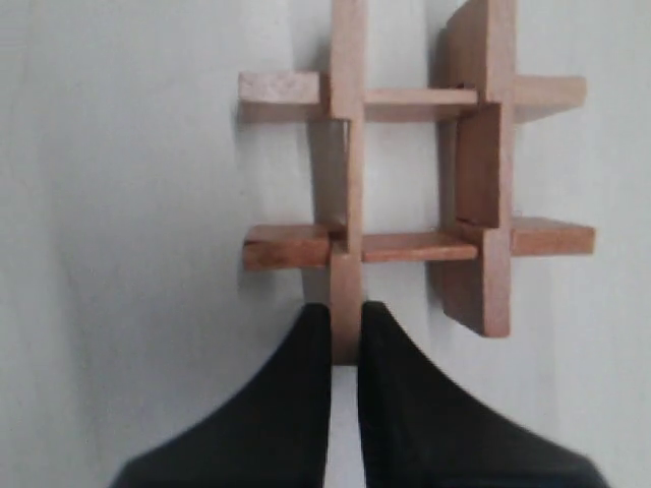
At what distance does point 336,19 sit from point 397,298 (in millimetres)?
72

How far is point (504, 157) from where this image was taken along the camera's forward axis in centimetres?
10.8

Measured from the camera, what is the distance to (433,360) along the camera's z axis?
0.139m

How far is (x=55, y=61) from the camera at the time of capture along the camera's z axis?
4.59 inches

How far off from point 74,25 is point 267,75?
50 millimetres

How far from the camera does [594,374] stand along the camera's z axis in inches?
5.80

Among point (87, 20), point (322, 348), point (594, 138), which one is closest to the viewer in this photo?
point (322, 348)

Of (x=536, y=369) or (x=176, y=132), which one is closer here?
(x=176, y=132)

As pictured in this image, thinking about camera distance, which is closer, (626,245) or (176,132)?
(176,132)

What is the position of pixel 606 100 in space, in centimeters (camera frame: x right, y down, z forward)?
(7.9, -3.5, 14.1)

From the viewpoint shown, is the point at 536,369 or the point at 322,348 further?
the point at 536,369

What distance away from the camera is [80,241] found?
0.121 metres

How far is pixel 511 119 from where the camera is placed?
0.352 feet

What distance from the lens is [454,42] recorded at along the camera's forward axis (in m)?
0.122

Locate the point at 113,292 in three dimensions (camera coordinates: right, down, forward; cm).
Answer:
(-5.1, 1.7, 12.3)

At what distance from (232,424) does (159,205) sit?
7.0cm

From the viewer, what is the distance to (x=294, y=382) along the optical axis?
80 mm

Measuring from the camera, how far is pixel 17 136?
11.6cm

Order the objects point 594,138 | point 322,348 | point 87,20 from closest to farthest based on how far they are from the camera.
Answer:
1. point 322,348
2. point 87,20
3. point 594,138

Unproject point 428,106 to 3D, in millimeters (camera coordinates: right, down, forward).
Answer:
(23, -26, 110)

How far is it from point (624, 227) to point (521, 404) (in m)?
0.059

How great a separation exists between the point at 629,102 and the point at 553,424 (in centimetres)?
9.4
